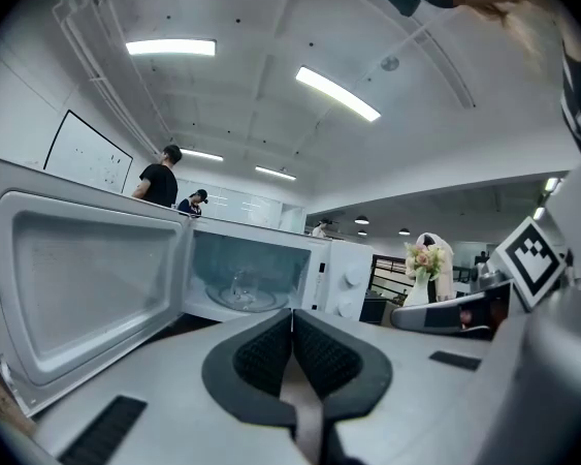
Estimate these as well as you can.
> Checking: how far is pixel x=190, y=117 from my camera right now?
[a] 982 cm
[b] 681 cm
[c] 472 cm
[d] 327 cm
[d] 327 cm
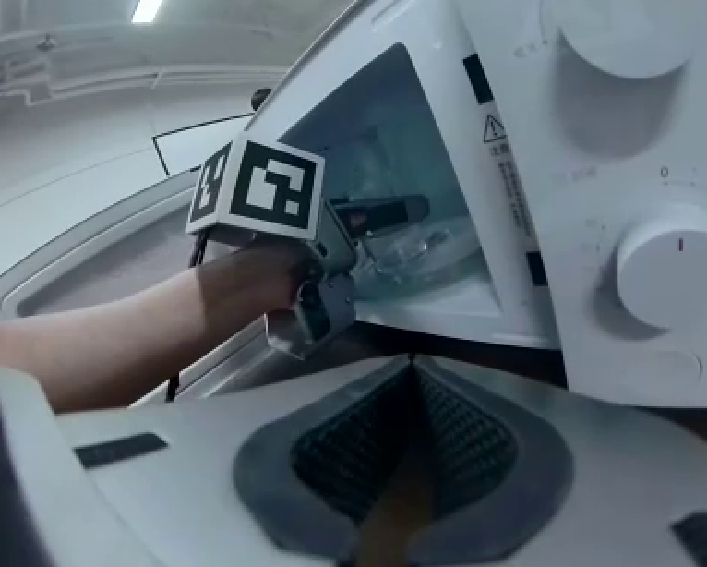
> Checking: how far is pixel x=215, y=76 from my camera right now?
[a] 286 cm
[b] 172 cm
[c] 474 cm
[a] 286 cm
